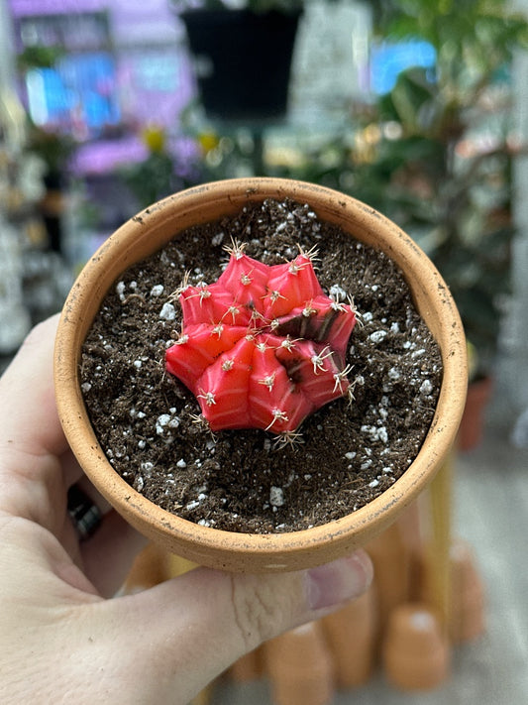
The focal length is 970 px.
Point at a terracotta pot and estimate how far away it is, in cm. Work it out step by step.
Position in the image: (228, 541)
Opposite edges: (133, 217), (379, 529)
Size in pixels = √((379 - 133)² + (529 - 217)²) = 397 px
Actual size ≈ 9.0 cm
Distance from the camera = focal length × actual size / size in pixels = 970 × 9.0 / 397 = 22.0 cm
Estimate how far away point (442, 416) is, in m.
0.214
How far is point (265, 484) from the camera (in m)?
0.219
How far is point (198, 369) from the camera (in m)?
0.216
